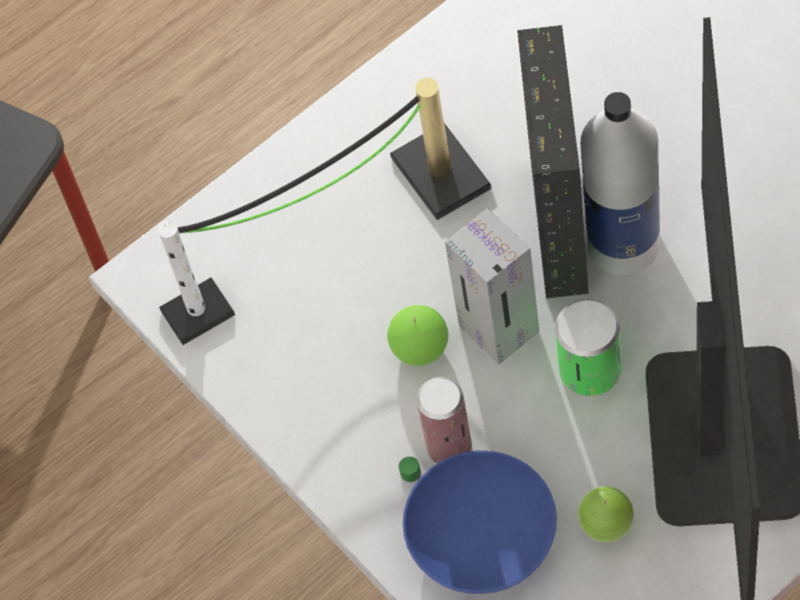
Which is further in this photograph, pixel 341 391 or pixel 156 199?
pixel 156 199

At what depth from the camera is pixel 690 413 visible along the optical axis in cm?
289.3

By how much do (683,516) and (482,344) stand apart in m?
0.321

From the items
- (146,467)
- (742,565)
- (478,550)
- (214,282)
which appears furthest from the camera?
(146,467)

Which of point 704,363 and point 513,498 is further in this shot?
point 513,498

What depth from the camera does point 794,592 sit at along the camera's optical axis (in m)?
3.717

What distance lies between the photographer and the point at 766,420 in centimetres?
288.0

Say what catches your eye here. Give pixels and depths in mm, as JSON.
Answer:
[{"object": "can", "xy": [443, 418], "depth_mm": 2788}]

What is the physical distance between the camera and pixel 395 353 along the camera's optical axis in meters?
2.939

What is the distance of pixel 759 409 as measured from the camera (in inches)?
113.66

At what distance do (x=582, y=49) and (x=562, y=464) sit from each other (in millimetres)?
578

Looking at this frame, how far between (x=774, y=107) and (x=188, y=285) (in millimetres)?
761

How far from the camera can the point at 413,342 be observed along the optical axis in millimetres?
2917

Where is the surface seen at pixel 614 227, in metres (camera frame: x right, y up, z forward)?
(0.249, 0.084, 2.903)

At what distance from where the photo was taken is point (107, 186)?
4.183m

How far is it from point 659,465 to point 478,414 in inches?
8.78

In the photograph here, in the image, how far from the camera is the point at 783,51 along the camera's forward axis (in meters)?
3.131

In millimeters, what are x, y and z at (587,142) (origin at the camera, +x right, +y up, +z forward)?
(211, 177, 2806)
